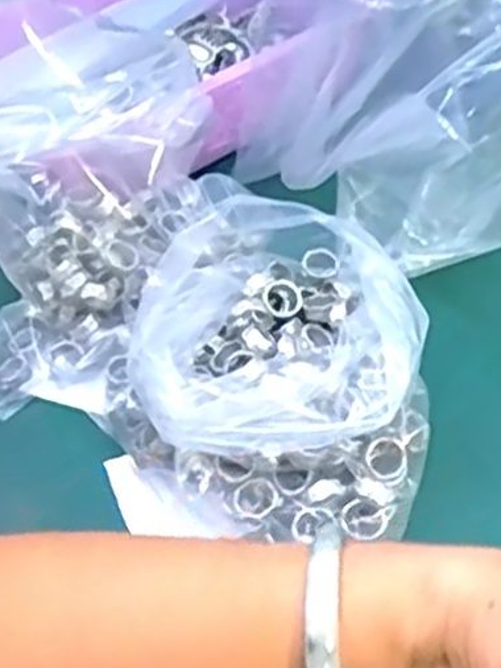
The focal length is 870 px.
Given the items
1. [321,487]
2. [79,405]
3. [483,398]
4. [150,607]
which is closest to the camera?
[150,607]

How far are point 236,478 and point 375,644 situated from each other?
14.5 cm

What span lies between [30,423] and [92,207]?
12.6 centimetres

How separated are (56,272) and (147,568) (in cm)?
22.0

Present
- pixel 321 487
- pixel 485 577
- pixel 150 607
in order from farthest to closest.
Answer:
pixel 321 487
pixel 150 607
pixel 485 577

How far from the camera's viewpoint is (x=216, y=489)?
1.336 feet

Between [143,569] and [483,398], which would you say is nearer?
[143,569]

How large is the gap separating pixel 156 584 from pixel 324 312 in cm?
18.7

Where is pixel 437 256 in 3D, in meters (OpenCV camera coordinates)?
(0.109, -0.045, 0.502)

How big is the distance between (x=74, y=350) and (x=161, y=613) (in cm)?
22.0

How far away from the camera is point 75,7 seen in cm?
67.5

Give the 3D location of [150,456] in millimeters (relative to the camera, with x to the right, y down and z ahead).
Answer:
(-47, 58, 421)

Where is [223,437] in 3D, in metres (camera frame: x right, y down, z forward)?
(-0.011, 0.044, 0.374)

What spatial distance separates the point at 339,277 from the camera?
1.544 feet

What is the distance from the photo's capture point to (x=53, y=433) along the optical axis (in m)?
0.47

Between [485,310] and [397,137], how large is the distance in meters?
0.11

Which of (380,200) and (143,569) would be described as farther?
(380,200)

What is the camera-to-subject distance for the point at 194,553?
0.31 metres

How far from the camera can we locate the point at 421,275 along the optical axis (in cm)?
49.0

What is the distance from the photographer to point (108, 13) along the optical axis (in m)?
0.68

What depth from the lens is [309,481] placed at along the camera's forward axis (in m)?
0.40

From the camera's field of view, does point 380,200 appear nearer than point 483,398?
No

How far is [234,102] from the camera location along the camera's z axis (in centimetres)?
57.5
